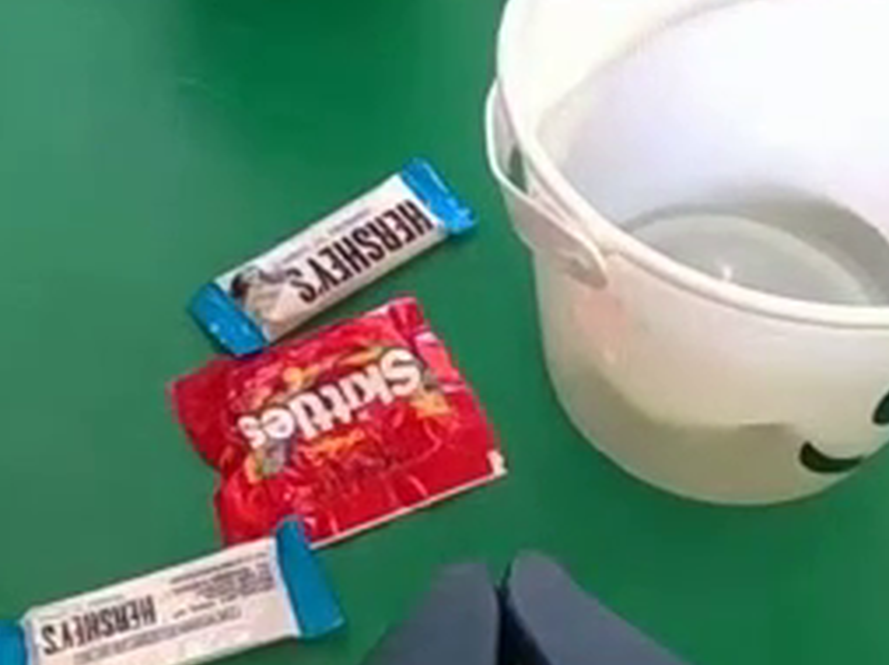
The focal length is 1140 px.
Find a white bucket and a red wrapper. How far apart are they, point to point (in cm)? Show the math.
White bucket: pixel (831, 127), depth ≈ 34.1 cm
Red wrapper: pixel (341, 428), depth ≈ 33.4 cm
Offset across the image ≈ 17.3 cm
Depth offset = 34.1 - 33.4 = 0.7 cm
Distance = √(offset across the image² + depth offset²) = √(17.3² + 0.7²) = 17.3 cm
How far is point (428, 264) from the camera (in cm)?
37.4
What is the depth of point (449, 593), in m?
0.094
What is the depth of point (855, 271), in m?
0.357
